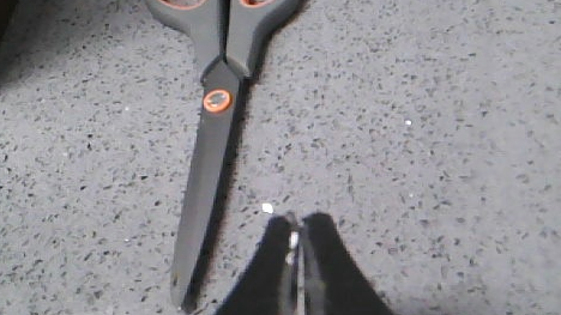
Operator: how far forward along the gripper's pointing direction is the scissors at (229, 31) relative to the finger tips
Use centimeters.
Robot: 15.6 cm more.
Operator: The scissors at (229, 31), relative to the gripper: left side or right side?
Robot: Left, judging by the image.
